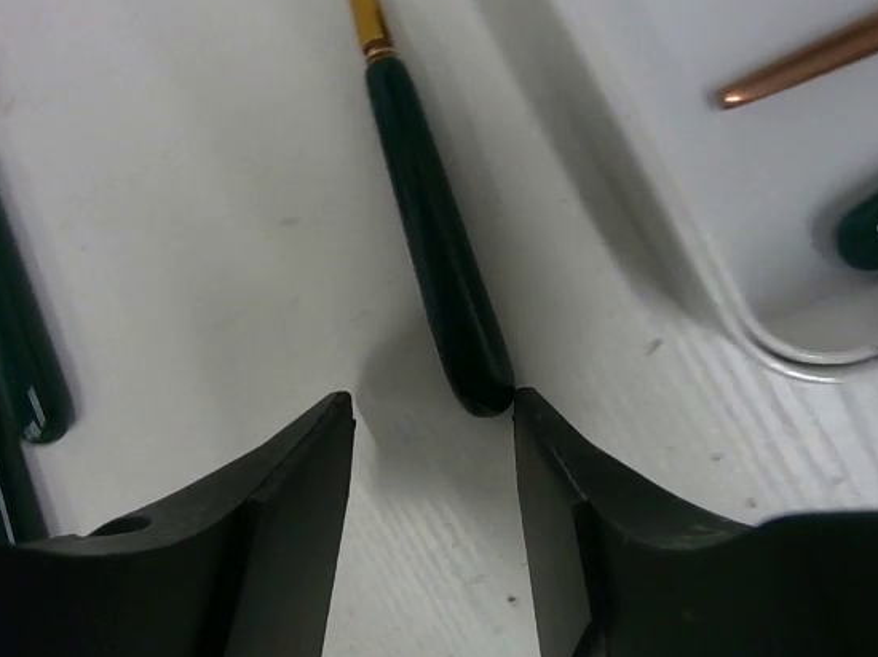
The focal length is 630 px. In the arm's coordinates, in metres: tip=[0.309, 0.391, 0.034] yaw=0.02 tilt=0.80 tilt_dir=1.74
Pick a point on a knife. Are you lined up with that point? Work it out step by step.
Knife: at (10, 506)
Going straight down, the gripper lands at: (436, 400)
Error right in the image ~ -0.121 m
Error up in the image ~ -0.033 m
Image right, in the arm's axes = (cos(yaw), sin(yaw)) = (cos(0.02), sin(0.02)) = (1.000, 0.020)
Image up, in the arm's axes = (-sin(yaw), cos(yaw)) = (-0.020, 1.000)
Move = error right * image right + error up * image up = -0.121 * (1.000, 0.020) + (-0.033) * (-0.020, 1.000) = (-0.120, -0.035) m
Target = tip + move = (0.309, 0.391) + (-0.120, -0.035) = (0.189, 0.356) m
Length of the move = sqrt((-0.120)**2 + (-0.035)**2) = 0.125 m
Lined up (within 0.02 m)? 0.125 >= 0.02, so no
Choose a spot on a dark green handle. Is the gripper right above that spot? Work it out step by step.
Dark green handle: at (460, 314)
Going straight down, the gripper lands at: (436, 400)
Error right in the image ~ 0.007 m
Error up in the image ~ 0.022 m
Image right, in the arm's axes = (cos(yaw), sin(yaw)) = (cos(0.02), sin(0.02)) = (1.000, 0.020)
Image up, in the arm's axes = (-sin(yaw), cos(yaw)) = (-0.020, 1.000)
Move = error right * image right + error up * image up = 0.007 * (1.000, 0.020) + 0.022 * (-0.020, 1.000) = (0.007, 0.022) m
Target = tip + move = (0.309, 0.391) + (0.007, 0.022) = (0.316, 0.413) m
Length of the move = sqrt(0.007**2 + 0.022**2) = 0.023 m
Lined up (within 0.02 m)? 0.023 >= 0.02, so no
